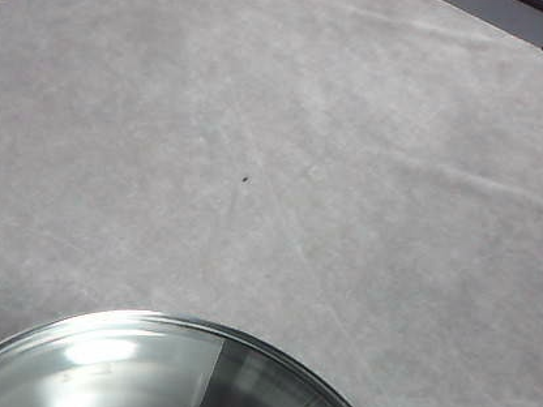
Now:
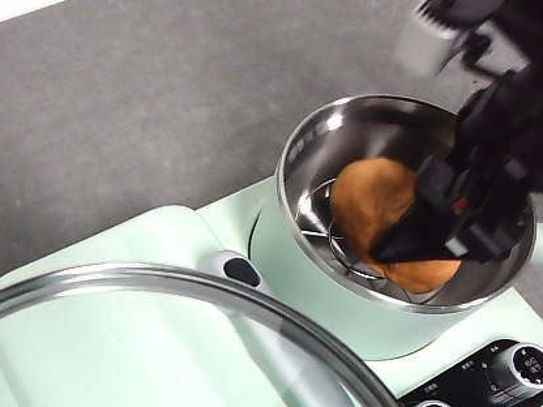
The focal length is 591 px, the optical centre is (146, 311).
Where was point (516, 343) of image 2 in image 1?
out of view
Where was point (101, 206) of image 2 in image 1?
out of view
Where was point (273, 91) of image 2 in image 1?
out of view
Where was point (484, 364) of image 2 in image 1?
out of view
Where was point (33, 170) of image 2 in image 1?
out of view
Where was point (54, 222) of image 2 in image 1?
out of view
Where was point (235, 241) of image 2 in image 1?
out of view
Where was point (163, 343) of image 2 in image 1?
out of view
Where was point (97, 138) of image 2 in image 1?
out of view
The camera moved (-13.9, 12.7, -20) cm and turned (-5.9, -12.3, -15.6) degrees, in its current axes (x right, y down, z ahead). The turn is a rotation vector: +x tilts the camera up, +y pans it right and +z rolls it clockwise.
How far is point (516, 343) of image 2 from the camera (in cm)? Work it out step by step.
Match in image 1: out of view, so can't triangulate
Estimated depth ≈ 41.1 cm
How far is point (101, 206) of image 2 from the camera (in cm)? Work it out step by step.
Match in image 1: out of view, so can't triangulate
Estimated depth ≈ 51.1 cm
